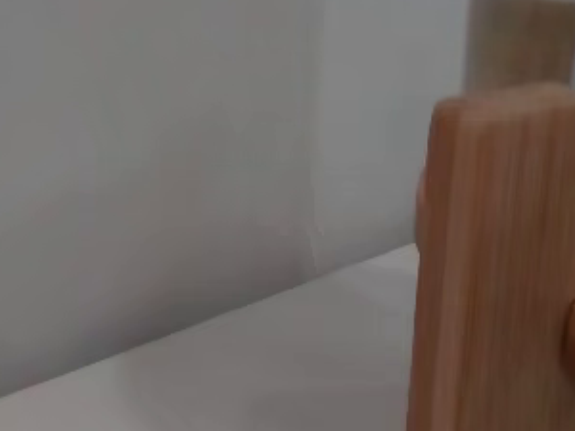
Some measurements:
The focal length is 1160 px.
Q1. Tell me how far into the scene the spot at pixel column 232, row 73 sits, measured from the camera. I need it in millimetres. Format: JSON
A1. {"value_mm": 415}

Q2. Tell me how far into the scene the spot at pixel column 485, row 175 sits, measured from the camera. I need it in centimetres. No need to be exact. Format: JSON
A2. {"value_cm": 20}

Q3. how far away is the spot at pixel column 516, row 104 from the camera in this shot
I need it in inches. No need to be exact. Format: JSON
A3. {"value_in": 8}

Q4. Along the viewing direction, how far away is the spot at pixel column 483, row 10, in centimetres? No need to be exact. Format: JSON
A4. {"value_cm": 26}

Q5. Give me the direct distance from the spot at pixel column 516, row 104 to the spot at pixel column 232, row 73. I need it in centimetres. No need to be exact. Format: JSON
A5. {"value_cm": 22}

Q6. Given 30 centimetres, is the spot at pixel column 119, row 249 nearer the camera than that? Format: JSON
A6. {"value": false}

